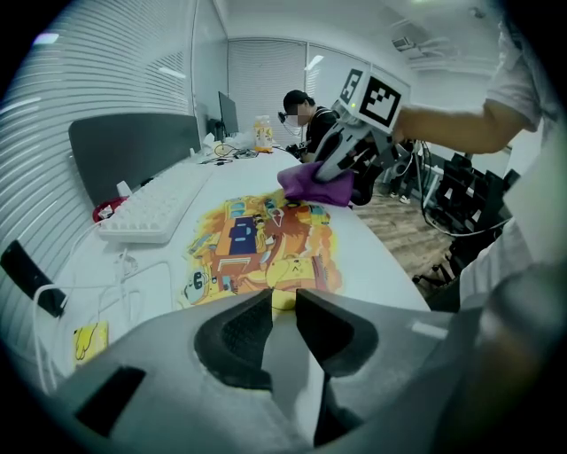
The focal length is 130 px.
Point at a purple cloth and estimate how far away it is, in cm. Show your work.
Position in the image: (296, 180)
Endpoints: (277, 176), (352, 187)
Size in the image = √((352 − 277)² + (187 − 176)²) = 76 px
Actual size ≈ 13.9 cm
Distance from the camera = focal length × actual size / size in the image = 130 × 13.9 / 76 = 23.8 cm
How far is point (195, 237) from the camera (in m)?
0.165
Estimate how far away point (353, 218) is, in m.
0.215
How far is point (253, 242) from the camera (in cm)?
16.3
